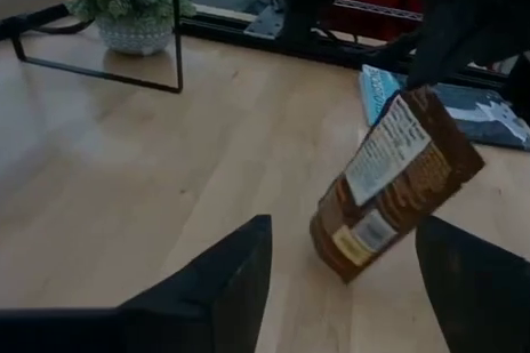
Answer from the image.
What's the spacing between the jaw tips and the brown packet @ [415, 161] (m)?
0.103 m
